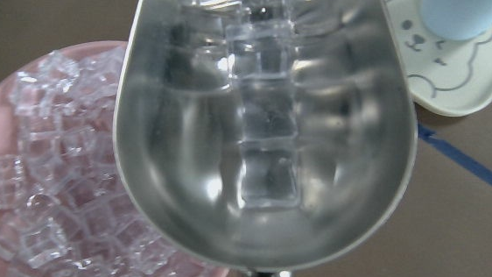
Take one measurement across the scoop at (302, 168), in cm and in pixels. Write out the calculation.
Physical size ≈ 9.3 cm
Opposite edges: (118, 168), (411, 168)
Size in the image = 411 − 118 = 293 px
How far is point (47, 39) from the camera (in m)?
0.391
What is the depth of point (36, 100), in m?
0.286
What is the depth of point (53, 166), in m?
0.296
